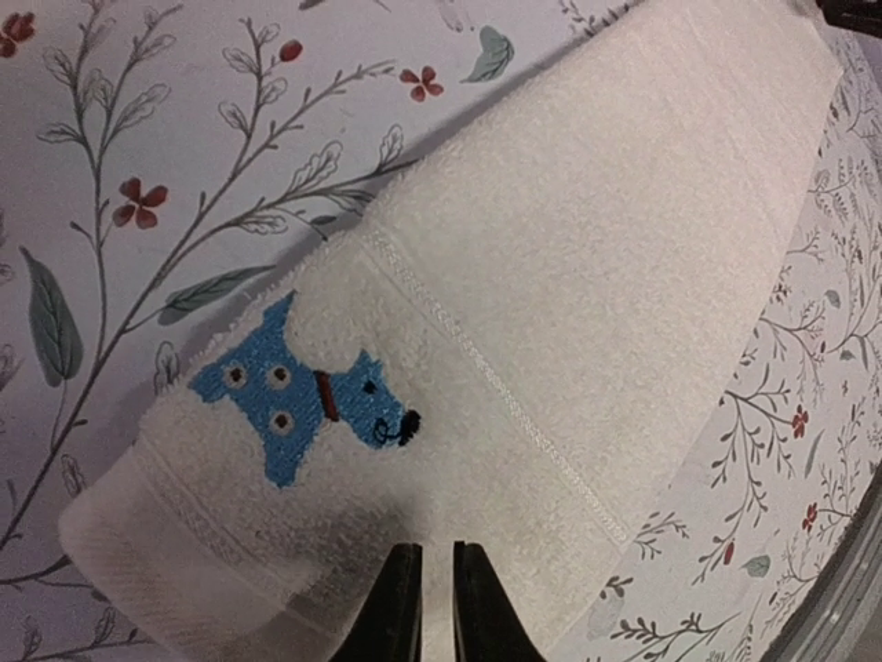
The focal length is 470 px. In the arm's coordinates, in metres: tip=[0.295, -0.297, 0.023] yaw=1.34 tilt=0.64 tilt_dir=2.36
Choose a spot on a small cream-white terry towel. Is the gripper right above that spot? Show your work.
Small cream-white terry towel: at (491, 368)
Where the gripper would land: (416, 539)
Offset right in the picture ~ 0.019 m
Offset up in the picture ~ 0.042 m
Picture right, in the arm's axes = (cos(yaw), sin(yaw)) = (cos(1.34), sin(1.34)) = (0.229, 0.973)
Picture up, in the arm's axes = (-sin(yaw), cos(yaw)) = (-0.973, 0.229)
Move = offset right * picture right + offset up * picture up = 0.019 * (0.229, 0.973) + 0.042 * (-0.973, 0.229) = (-0.037, 0.028) m
Target = tip + move = (0.295, -0.297) + (-0.037, 0.028) = (0.258, -0.269) m
Length of the move = sqrt((-0.037)**2 + 0.028**2) = 0.046 m
Lined up (within 0.02 m)? 0.046 >= 0.02, so no
